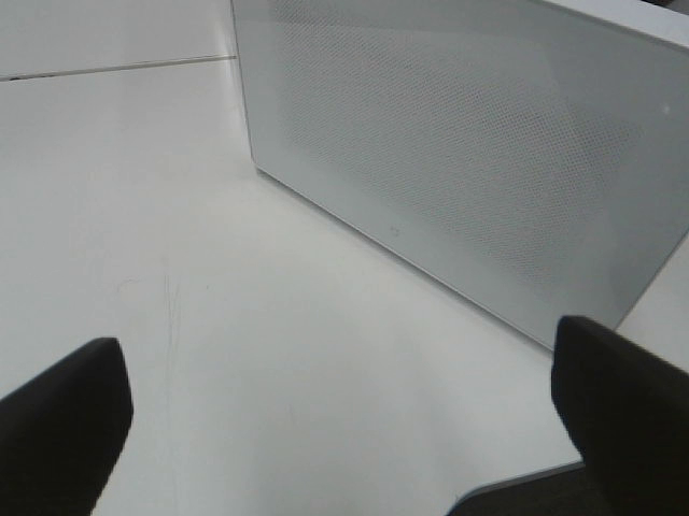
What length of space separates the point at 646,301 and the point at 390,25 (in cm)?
31.8

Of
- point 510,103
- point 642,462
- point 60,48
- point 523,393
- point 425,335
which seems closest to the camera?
point 642,462

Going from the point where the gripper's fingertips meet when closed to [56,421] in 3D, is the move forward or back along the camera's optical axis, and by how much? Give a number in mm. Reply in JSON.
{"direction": "back", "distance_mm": 28}

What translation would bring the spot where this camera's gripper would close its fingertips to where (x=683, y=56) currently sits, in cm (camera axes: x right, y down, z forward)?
(14.3, -10.7, 10.4)

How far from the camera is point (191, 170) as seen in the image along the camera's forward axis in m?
0.55

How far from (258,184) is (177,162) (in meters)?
0.09

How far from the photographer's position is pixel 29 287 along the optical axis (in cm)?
44.3

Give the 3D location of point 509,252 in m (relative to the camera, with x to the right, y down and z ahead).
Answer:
(0.115, 0.012, 0.367)

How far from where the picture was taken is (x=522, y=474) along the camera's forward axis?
0.35 m

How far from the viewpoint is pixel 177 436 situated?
36.1 cm

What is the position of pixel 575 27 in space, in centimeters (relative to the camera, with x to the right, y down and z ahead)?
(10.8, -9.6, 24.9)

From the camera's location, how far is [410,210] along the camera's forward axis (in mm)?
414

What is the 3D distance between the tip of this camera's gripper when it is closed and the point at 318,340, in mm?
299

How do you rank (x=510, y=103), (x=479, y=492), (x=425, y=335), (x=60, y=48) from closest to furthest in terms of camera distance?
(x=510, y=103) → (x=479, y=492) → (x=425, y=335) → (x=60, y=48)

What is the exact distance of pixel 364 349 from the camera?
41.0 centimetres

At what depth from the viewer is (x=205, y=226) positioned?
0.50 metres

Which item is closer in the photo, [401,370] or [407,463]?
[407,463]

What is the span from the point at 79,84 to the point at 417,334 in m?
0.52

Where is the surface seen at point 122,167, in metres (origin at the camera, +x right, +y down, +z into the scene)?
(-0.226, -0.069, 0.550)

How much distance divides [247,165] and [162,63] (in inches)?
9.36

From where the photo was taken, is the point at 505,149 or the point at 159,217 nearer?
the point at 505,149

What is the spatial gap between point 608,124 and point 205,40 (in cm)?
60.5

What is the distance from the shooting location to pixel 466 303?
1.454ft

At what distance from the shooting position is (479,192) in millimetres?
352

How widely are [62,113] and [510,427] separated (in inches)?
22.31

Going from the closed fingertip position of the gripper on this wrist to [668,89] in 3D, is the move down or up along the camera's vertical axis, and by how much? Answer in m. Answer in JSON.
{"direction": "up", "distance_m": 0.096}

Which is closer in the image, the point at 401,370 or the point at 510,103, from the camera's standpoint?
the point at 510,103
